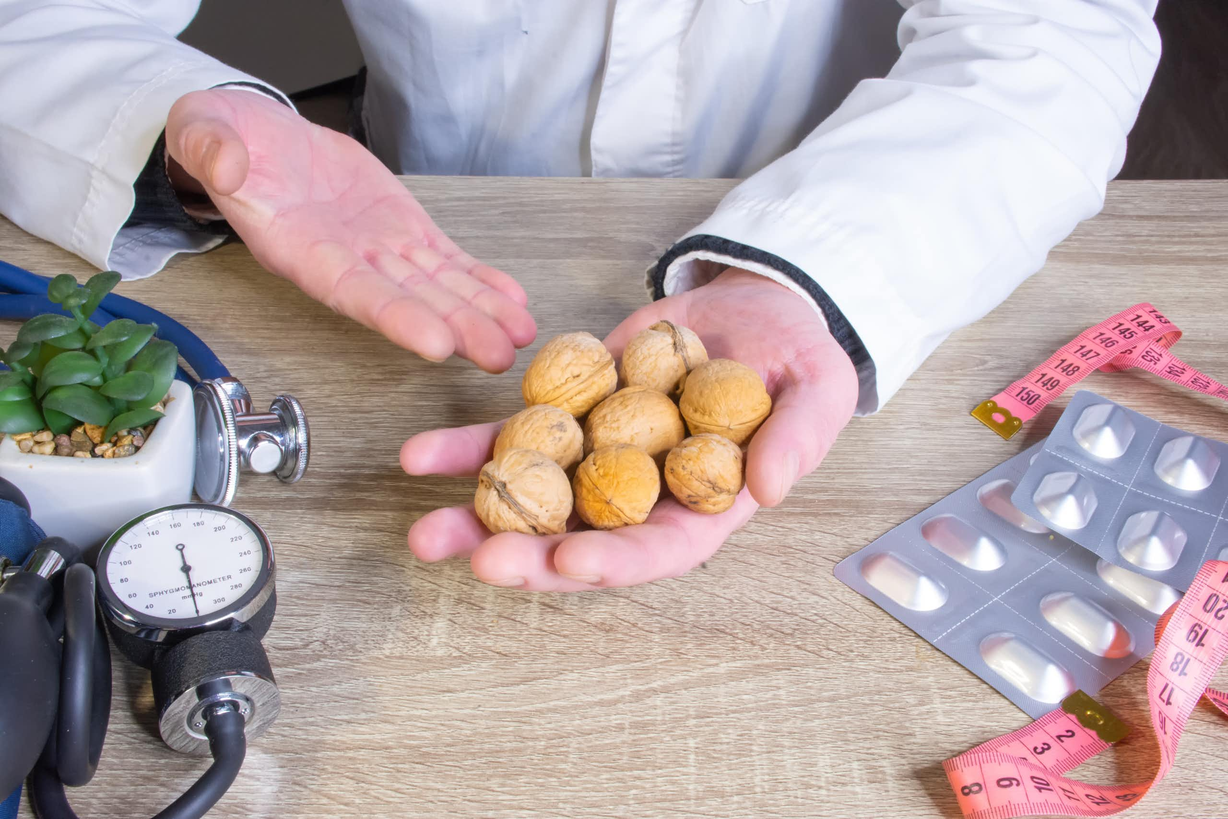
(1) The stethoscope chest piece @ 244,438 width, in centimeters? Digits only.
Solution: 4.4
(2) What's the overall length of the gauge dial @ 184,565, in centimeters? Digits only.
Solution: 5.5
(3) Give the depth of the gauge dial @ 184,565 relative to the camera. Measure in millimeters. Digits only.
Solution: 386
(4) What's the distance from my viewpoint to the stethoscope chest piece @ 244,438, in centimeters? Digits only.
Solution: 44.1
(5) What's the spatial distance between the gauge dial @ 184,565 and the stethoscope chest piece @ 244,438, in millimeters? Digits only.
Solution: 67
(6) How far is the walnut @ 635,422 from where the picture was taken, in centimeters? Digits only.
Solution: 43.9
